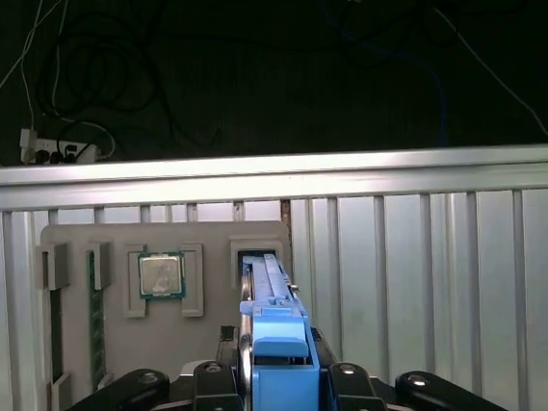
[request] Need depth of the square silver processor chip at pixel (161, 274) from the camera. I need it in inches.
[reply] 12.0 in.
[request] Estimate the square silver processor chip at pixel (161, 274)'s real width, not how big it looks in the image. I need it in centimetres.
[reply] 3.4 cm.
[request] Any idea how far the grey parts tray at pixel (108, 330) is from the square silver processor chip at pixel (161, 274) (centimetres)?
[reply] 7.0 cm.
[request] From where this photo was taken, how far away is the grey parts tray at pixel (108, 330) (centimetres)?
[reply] 31.9 cm.
